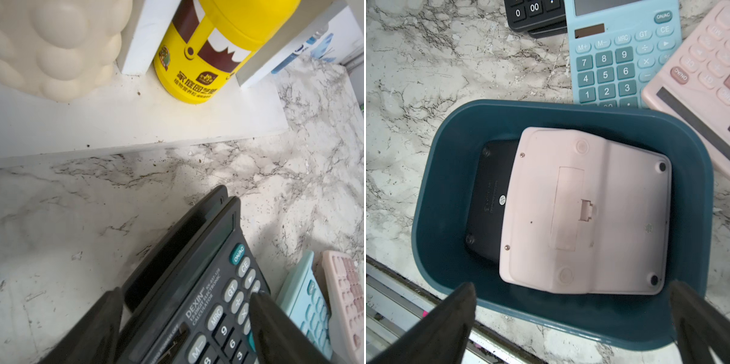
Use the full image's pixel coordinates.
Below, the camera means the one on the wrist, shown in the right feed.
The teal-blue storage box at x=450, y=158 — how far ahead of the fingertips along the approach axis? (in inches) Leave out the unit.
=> 5.4
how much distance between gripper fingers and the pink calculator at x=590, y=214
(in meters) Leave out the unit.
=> 0.066
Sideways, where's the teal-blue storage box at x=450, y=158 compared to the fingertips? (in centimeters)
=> 12.4 left
